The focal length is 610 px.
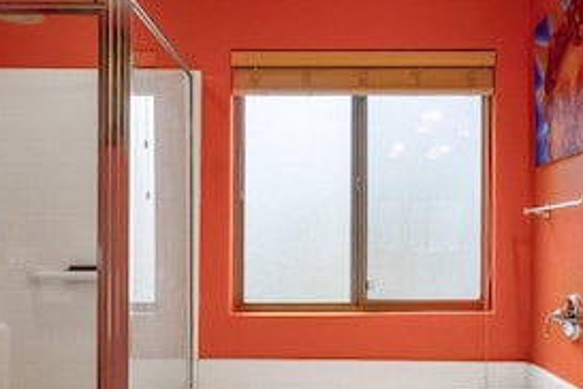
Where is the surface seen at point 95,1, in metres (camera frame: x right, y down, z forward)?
(-0.55, -0.54, 1.83)

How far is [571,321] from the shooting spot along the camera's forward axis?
207 centimetres

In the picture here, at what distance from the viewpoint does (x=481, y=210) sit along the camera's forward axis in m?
2.68

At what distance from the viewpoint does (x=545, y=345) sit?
2371mm

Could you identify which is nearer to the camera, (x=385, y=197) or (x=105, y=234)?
(x=105, y=234)

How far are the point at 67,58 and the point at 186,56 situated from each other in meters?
0.49

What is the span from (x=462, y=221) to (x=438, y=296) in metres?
0.35

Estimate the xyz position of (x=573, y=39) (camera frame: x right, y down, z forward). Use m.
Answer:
(0.98, -0.53, 2.14)

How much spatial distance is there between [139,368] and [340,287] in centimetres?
108

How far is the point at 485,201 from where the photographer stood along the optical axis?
8.74 feet

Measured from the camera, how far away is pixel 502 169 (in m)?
2.61

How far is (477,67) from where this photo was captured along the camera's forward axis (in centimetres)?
263

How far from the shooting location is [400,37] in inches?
105

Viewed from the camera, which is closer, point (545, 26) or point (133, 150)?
point (133, 150)

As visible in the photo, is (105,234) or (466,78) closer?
(105,234)

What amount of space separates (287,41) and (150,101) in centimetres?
83

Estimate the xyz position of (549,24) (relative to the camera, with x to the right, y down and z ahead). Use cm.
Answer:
(100, -64, 238)

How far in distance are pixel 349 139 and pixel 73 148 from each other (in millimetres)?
1171

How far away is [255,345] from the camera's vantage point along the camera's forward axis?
2.59 metres

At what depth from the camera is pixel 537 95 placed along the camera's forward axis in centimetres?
252

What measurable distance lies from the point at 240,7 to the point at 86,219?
3.62 ft
